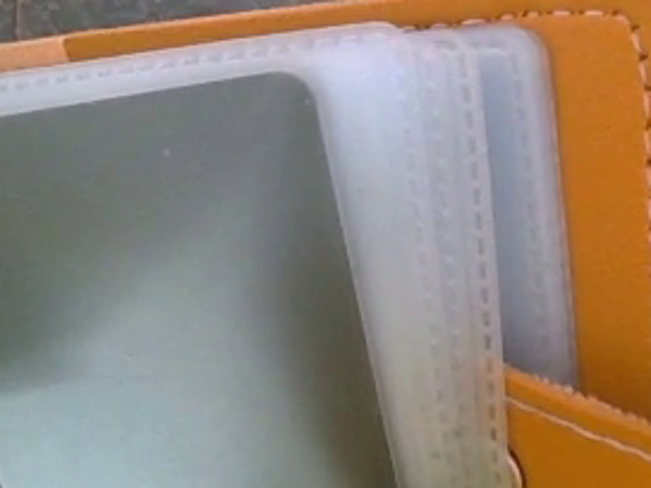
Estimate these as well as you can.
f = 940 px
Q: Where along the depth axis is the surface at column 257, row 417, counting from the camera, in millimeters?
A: Depth: 88 millimeters.
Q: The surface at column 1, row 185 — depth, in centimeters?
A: Close to 9.0 centimeters.
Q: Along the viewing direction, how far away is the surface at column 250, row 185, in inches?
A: Roughly 3.2 inches.
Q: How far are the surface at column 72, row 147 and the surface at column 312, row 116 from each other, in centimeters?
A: It's about 2.3 centimeters.
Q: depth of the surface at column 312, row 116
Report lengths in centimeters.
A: Its depth is about 7.9 centimeters.
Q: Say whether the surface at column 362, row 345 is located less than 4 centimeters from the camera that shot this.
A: nope
